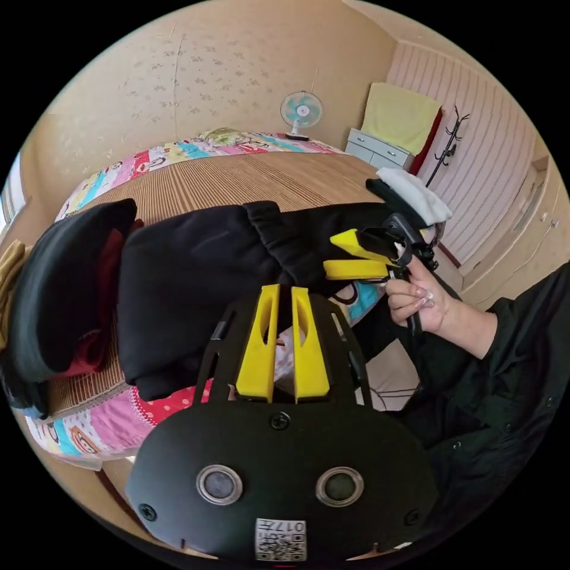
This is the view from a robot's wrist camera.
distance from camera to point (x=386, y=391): 35.2 in.
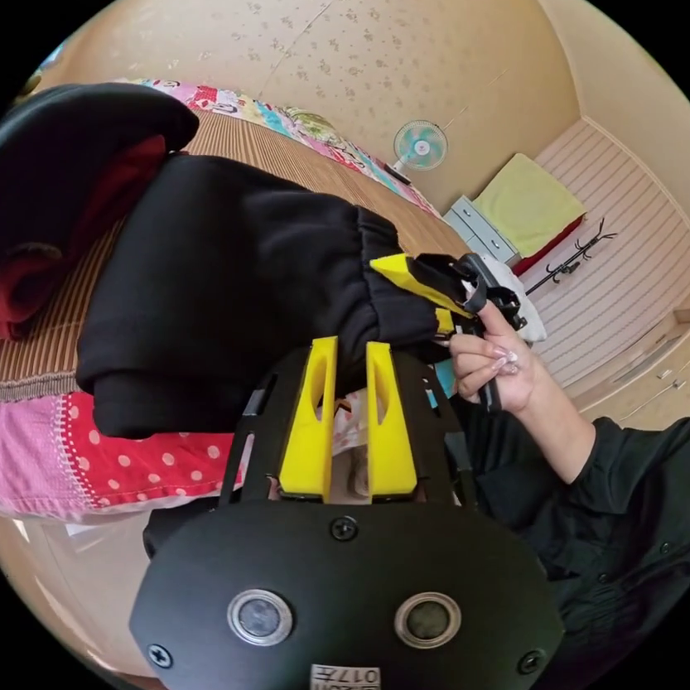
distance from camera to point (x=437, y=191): 88.7 in.
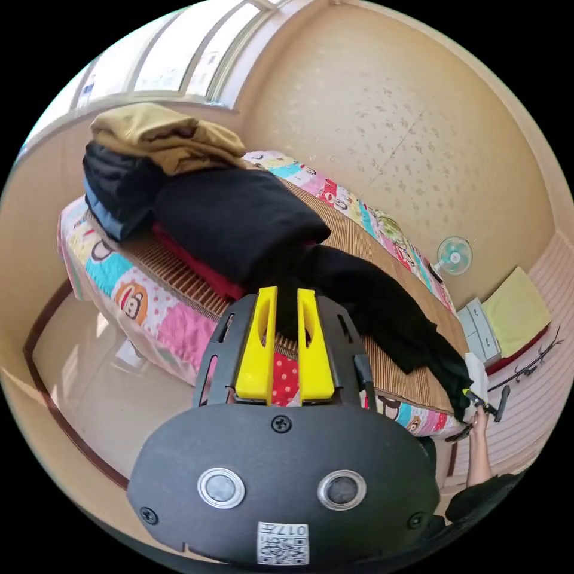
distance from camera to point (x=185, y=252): 12.4 in.
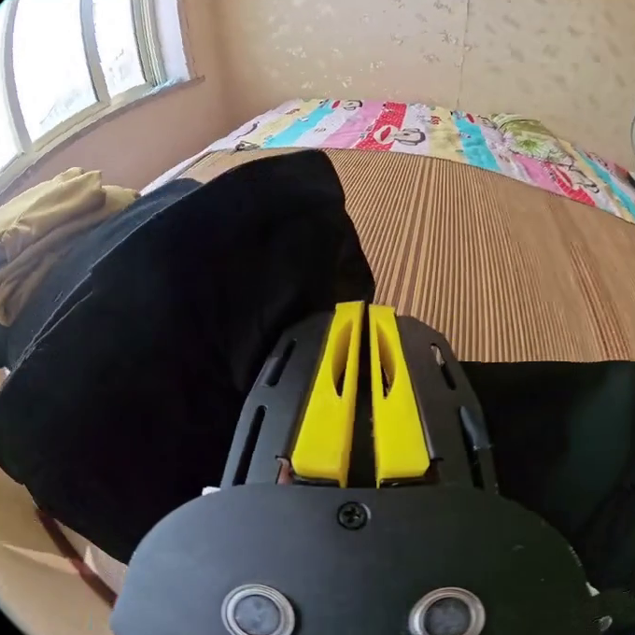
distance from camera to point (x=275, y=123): 46.2 in.
